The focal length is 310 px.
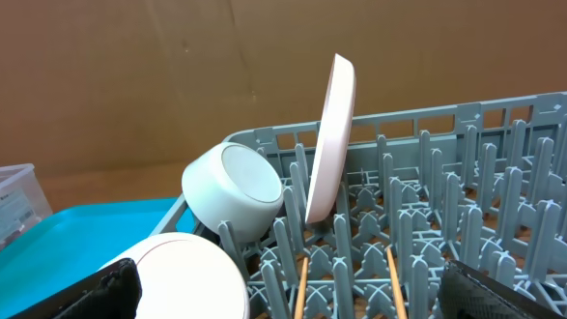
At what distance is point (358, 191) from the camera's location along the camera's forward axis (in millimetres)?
421

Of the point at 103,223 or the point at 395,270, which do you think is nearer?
the point at 395,270

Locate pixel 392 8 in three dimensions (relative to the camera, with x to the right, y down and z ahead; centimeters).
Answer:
(17.8, -24.7, 50.7)

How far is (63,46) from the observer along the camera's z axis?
619 millimetres

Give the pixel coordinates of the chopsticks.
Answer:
(300, 298)

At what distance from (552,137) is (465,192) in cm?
16.6

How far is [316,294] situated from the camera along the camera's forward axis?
10.93 inches

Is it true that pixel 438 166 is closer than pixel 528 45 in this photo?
Yes

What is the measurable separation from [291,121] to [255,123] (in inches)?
2.87

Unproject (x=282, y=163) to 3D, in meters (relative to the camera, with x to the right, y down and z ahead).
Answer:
(-0.001, 0.007, 0.497)

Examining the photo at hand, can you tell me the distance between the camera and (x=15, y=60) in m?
0.65

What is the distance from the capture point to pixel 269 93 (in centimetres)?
60.3

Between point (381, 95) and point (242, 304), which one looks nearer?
point (242, 304)

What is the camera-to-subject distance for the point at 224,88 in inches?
24.07

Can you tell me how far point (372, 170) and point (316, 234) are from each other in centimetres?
15.4

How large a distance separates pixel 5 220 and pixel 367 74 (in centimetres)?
63.6

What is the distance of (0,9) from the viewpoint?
602 mm

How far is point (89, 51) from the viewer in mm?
616
